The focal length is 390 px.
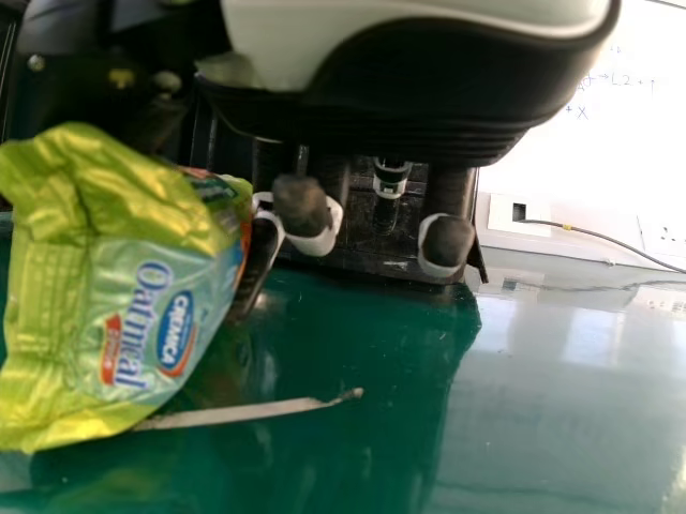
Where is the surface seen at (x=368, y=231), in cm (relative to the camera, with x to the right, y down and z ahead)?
(0.6, 0.0, 21.8)

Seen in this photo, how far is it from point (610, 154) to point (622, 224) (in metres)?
0.13

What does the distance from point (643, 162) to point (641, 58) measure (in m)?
0.20

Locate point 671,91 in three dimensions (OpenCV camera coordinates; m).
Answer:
(0.592, -0.265, 0.561)

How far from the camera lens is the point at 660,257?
1.819ft

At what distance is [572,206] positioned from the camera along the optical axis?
647 millimetres

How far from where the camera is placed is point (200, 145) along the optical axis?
600 mm

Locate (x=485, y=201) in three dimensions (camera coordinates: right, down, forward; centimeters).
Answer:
(23.5, -5.5, 70.2)

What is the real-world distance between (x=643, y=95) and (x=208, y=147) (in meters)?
0.79

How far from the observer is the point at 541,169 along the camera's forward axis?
67.1 cm

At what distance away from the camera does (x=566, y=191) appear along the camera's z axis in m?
0.65

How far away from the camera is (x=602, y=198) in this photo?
2.049 feet

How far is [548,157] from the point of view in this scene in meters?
0.67

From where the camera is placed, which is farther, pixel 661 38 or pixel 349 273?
pixel 661 38

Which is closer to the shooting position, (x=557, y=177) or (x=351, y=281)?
(x=351, y=281)

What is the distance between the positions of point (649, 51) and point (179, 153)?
34.28 inches

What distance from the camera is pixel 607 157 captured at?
622 mm

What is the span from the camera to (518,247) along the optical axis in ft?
2.15

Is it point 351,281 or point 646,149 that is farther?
point 646,149

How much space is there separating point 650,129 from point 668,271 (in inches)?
10.30

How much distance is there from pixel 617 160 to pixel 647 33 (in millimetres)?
275
